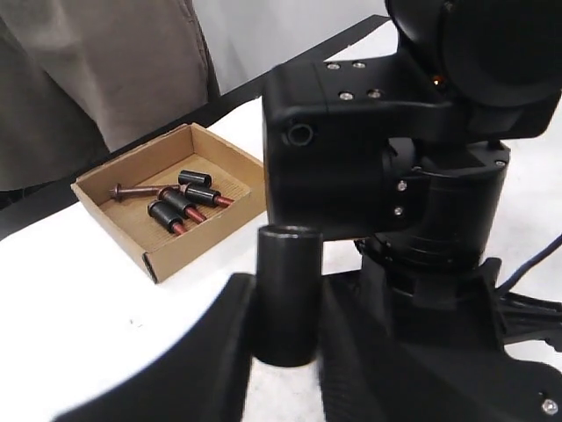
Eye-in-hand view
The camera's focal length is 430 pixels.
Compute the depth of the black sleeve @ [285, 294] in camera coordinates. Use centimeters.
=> 10.8 cm
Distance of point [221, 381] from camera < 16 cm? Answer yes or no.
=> yes
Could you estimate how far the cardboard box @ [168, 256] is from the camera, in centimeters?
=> 37.5 cm
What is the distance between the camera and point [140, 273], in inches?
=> 15.6 in
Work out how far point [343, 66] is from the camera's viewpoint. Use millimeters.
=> 172 mm
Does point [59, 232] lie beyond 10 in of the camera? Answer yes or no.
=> yes
